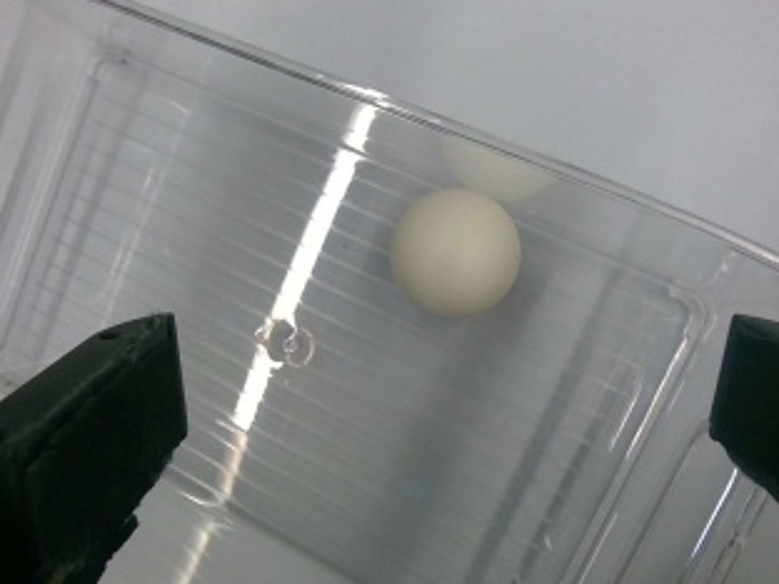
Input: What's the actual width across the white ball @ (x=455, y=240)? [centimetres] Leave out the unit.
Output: 4.1
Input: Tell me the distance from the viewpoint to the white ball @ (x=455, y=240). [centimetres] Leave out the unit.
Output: 16.9
